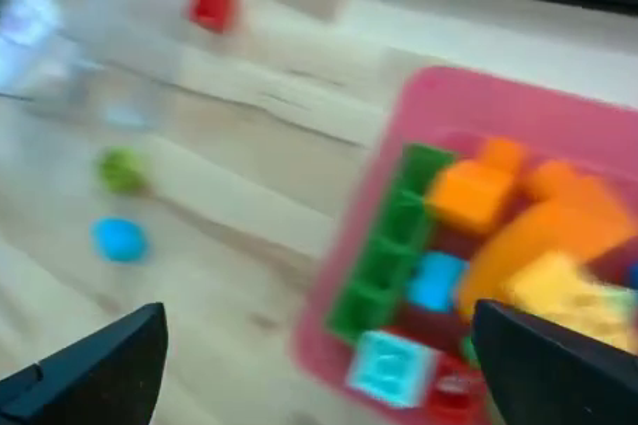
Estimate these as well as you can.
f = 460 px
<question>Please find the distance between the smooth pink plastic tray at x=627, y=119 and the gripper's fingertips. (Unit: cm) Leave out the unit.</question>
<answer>25.9</answer>
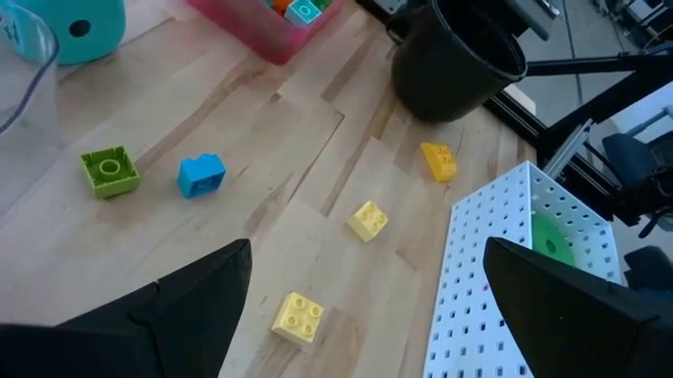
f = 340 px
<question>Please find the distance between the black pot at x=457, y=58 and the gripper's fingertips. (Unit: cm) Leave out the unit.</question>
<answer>39.8</answer>
